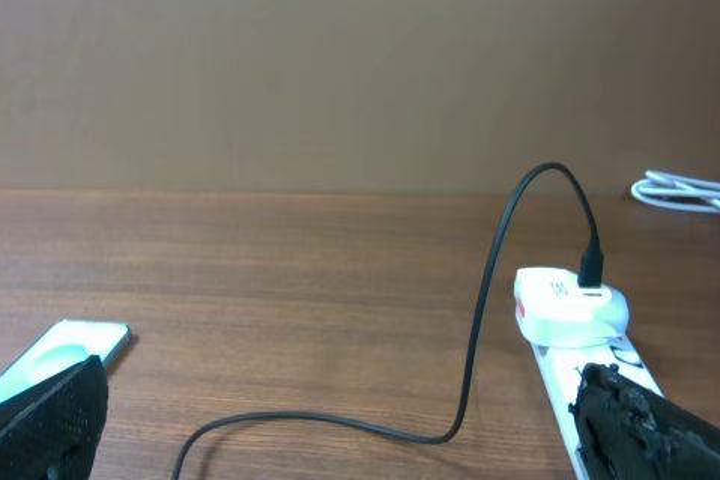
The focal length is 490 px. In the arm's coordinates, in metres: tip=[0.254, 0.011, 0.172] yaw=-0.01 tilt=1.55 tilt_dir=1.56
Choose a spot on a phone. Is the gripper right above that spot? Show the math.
Phone: at (74, 339)
Spot straight below the gripper: below the image
Gap right in the image ~ -0.212 m
Gap up in the image ~ 0.225 m
Image right, in the arm's axes = (cos(yaw), sin(yaw)) = (cos(-0.01), sin(-0.01)) = (1.000, -0.010)
Image up, in the arm's axes = (-sin(yaw), cos(yaw)) = (0.010, 1.000)
Move = gap right * image right + gap up * image up = -0.212 * (1.000, -0.010) + 0.225 * (0.010, 1.000) = (-0.210, 0.227) m
Goal = tip + move = (0.254, 0.011) + (-0.210, 0.227) = (0.044, 0.238) m
Length of the move = sqrt((-0.210)**2 + 0.227**2) = 0.309 m
Lined up (within 0.02 m)? 0.309 >= 0.02, so no
